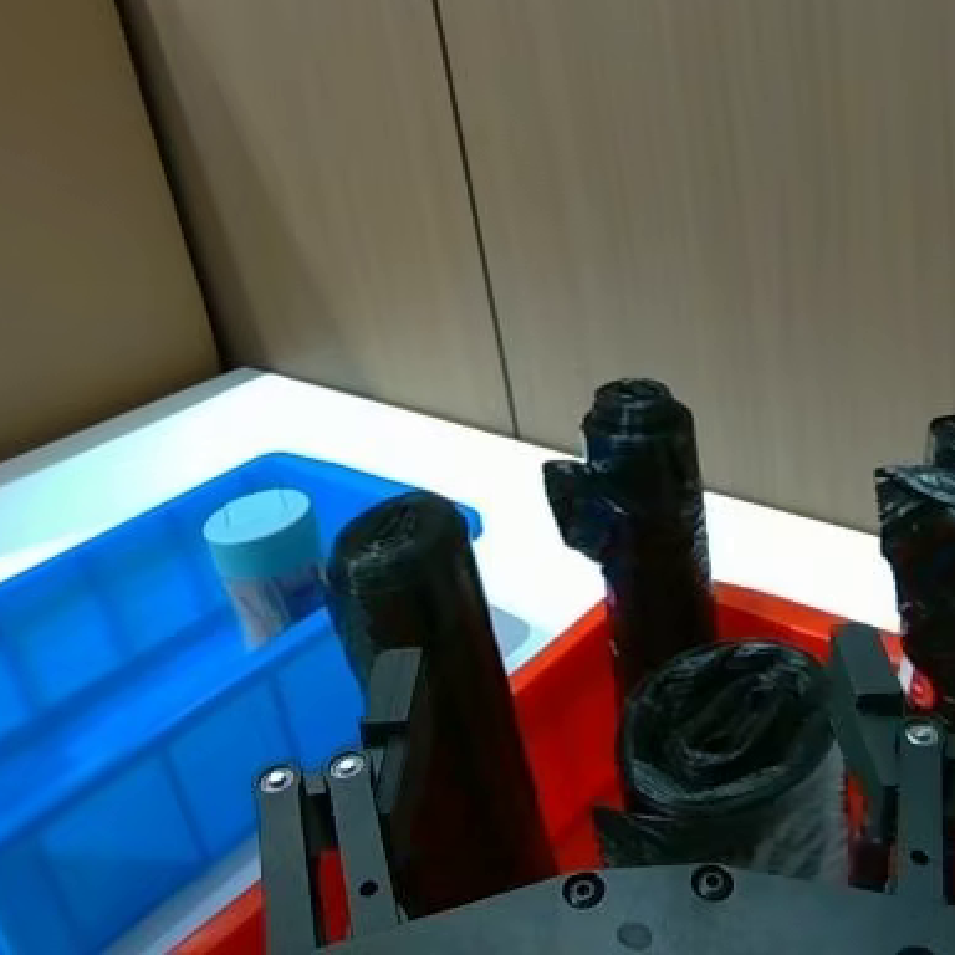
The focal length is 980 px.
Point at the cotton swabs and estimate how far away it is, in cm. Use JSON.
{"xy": [269, 553], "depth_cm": 44.4}
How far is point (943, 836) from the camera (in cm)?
12.3
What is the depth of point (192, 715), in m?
0.354
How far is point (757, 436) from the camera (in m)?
0.565
